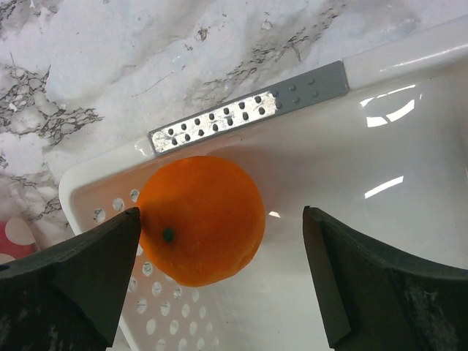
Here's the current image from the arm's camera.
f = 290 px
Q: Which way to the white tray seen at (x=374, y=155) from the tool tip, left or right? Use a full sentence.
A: Relative to the gripper, the white tray seen at (x=374, y=155) is on the right.
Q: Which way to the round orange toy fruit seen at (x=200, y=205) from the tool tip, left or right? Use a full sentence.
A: Relative to the gripper, the round orange toy fruit seen at (x=200, y=205) is on the left.
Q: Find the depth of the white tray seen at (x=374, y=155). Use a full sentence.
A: Looking through the camera, the white tray seen at (x=374, y=155) is about 0.171 meters away.
